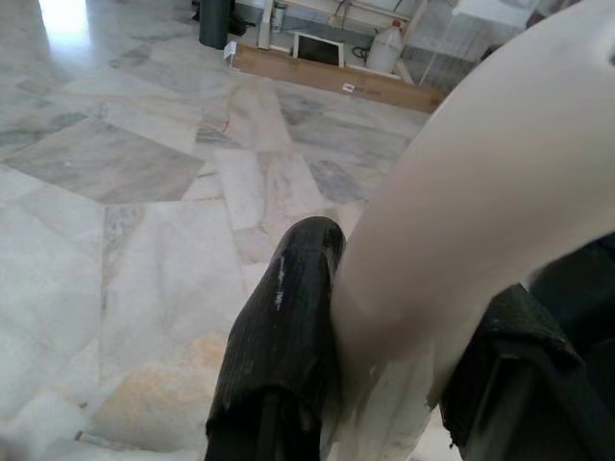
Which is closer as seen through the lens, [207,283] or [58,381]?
[58,381]

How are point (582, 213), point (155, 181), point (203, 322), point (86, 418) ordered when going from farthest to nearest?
point (155, 181) > point (203, 322) > point (86, 418) > point (582, 213)

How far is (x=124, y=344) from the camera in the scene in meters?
0.778

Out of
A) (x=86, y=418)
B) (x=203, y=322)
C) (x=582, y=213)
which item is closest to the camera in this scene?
(x=582, y=213)

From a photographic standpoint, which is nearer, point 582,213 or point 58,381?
point 582,213

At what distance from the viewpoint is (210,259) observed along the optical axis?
967mm

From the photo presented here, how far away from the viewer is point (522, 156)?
7.6cm

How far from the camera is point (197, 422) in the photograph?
71.7 cm

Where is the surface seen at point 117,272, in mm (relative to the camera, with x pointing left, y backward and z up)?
(437, -879, -106)

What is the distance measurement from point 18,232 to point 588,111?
108.2 centimetres

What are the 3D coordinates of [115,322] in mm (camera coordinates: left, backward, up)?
(404, -803, -200)

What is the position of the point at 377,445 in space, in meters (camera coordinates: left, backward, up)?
(-0.013, -0.077, -0.043)

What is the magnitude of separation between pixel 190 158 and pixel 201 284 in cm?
46.6

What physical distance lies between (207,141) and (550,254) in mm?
1293

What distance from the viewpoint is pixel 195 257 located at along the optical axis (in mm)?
957

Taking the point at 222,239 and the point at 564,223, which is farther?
the point at 222,239

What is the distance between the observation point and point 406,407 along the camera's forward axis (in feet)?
0.238

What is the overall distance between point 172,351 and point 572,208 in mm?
832

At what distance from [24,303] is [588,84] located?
3.179 feet

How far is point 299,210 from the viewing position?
46.12 inches

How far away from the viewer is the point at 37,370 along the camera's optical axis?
2.325 ft

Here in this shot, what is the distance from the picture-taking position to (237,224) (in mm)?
1070

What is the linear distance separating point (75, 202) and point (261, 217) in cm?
47.6
